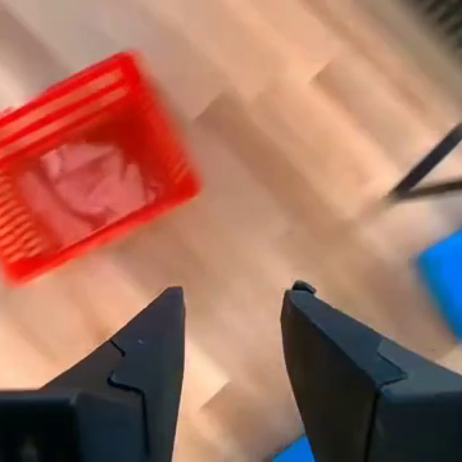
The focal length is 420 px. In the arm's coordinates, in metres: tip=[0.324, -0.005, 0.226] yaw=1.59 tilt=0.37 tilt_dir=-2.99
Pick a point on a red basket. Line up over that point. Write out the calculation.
Red basket: pixel (73, 168)
Going straight down, the gripper lands at: (223, 258)
Error right in the picture ≈ -0.122 m
Error up in the picture ≈ 0.072 m
Picture right, in the arm's axes = (cos(yaw), sin(yaw)) = (cos(1.59), sin(1.59)) = (-0.019, 1.000)
Picture up, in the arm's axes = (-sin(yaw), cos(yaw)) = (-1.000, -0.019)
Move = error right × picture right + error up × picture up = -0.122 × (-0.019, 1.000) + 0.072 × (-1.000, -0.019) = (-0.070, -0.123) m
New position = tip + move = (0.324, -0.005) + (-0.070, -0.123) = (0.254, -0.128) m
Distance to move = √((-0.070)² + (-0.123)²) = 0.142 m
Lined up before the move (within 0.02 m)? 0.142 ≥ 0.02, so no
